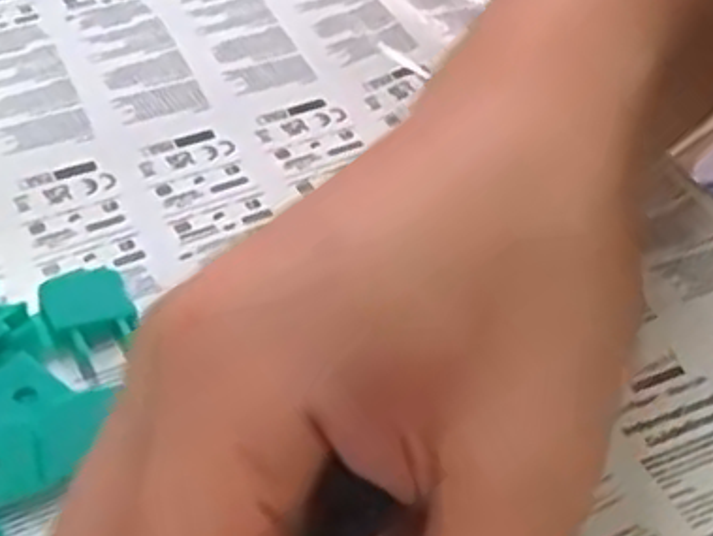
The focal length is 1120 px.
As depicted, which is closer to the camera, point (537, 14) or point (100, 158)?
point (537, 14)

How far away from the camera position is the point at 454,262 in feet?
0.563

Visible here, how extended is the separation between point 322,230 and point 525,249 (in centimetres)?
3.2

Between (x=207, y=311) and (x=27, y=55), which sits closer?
(x=207, y=311)

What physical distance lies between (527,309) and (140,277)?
13.9 cm

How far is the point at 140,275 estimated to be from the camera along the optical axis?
11.21 inches

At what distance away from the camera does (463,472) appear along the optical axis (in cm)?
17.2

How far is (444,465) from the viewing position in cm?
17.3

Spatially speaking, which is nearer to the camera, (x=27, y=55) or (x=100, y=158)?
(x=100, y=158)

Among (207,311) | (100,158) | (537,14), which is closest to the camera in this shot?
(207,311)

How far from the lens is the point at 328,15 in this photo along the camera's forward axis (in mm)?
372

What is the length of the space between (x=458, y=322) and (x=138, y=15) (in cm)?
24.4

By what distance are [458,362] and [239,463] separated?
35 millimetres

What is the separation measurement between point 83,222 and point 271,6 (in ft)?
0.378

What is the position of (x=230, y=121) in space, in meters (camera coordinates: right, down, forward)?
(-0.037, -0.044, 0.332)

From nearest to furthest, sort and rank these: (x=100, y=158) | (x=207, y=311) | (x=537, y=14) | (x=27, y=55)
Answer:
(x=207, y=311)
(x=537, y=14)
(x=100, y=158)
(x=27, y=55)

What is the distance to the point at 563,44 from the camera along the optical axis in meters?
0.214

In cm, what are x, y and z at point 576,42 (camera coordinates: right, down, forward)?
(4.3, -4.4, 21.2)

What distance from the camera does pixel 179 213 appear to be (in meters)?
0.303

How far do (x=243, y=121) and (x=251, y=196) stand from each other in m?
0.037

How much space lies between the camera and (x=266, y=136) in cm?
32.7

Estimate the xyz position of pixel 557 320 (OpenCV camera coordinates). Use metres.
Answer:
(0.031, 0.008, 0.173)

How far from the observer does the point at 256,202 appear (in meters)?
0.303
